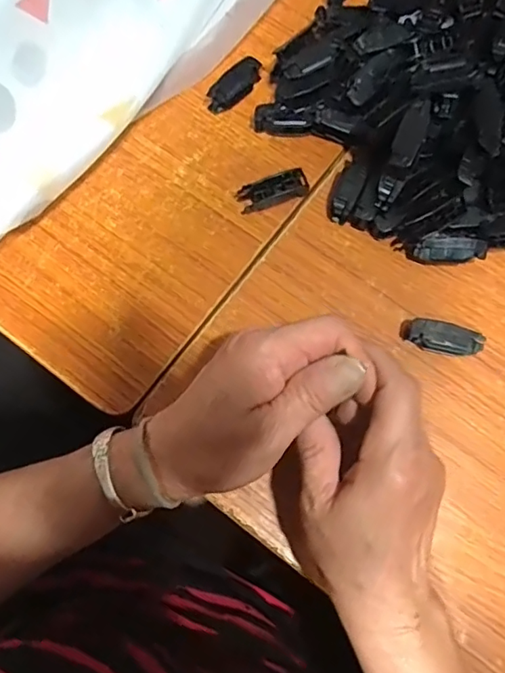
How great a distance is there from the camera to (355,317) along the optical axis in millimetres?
367

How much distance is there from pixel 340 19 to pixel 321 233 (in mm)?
167

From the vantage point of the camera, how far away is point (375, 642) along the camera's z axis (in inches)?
10.10

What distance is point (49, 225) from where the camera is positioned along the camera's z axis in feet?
1.261

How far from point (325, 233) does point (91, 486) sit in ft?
0.754

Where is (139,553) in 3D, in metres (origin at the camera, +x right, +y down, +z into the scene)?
(-0.094, 0.181, 0.442)

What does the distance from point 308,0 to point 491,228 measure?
0.246 meters

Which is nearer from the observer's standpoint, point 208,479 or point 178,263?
point 208,479

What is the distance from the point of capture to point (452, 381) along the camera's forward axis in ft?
1.164

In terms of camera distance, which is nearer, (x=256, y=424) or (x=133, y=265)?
(x=256, y=424)

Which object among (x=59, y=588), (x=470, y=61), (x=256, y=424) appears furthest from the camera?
(x=59, y=588)

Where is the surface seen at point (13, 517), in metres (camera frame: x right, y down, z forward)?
(-0.123, 0.094, 0.274)

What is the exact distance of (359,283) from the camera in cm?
37.2

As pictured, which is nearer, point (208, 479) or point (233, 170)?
point (208, 479)

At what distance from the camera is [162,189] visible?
1.280 ft

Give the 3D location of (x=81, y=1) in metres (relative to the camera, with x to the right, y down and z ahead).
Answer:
(-0.117, -0.230, 0.363)

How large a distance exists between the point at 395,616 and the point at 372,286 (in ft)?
0.678

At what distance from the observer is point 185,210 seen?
0.385m

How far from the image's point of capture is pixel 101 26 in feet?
1.268

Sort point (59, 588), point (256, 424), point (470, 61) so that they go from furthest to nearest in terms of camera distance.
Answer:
1. point (59, 588)
2. point (470, 61)
3. point (256, 424)

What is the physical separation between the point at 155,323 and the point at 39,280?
0.089 meters

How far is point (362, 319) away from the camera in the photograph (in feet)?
1.202
